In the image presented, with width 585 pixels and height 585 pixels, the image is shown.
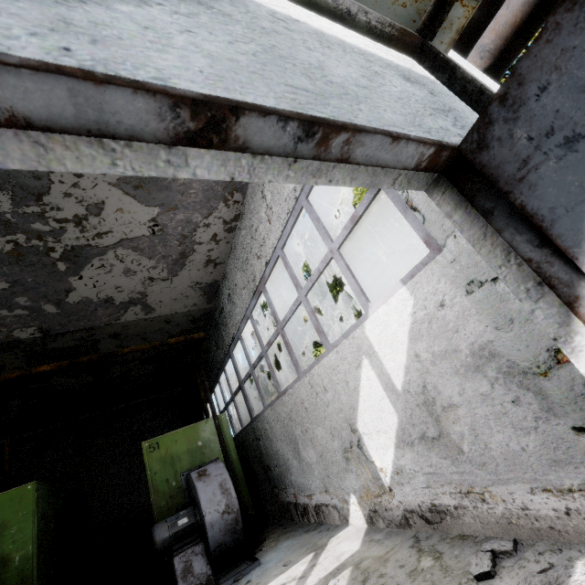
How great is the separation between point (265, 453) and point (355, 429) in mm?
4752

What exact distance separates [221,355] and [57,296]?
5.31 metres

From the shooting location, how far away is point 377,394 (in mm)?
4141

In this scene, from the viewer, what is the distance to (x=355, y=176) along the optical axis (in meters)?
0.96

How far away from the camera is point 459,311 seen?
117 inches

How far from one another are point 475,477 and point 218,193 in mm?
6603

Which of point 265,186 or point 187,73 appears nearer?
point 187,73

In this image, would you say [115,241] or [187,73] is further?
[115,241]

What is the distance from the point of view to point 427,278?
10.6 ft

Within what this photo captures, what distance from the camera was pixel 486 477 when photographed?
2.97 m

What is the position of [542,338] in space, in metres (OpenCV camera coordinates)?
(2.06, 0.38, 2.41)

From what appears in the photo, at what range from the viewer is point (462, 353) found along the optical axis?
301cm

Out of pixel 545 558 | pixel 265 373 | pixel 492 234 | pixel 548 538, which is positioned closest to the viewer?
pixel 492 234

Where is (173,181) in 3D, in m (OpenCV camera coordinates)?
(-2.43, -2.27, 5.97)

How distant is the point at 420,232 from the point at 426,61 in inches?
83.9

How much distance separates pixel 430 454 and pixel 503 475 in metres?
0.81

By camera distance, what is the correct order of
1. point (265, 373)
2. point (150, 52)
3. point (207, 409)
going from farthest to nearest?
point (265, 373), point (207, 409), point (150, 52)

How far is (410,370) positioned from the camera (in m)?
3.59

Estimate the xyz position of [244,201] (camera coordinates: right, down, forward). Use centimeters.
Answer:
(-117, -222, 714)

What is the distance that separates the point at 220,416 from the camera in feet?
25.6

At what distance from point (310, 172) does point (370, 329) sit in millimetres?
3491

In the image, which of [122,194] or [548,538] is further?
[122,194]

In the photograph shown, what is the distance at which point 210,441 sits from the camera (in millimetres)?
7383
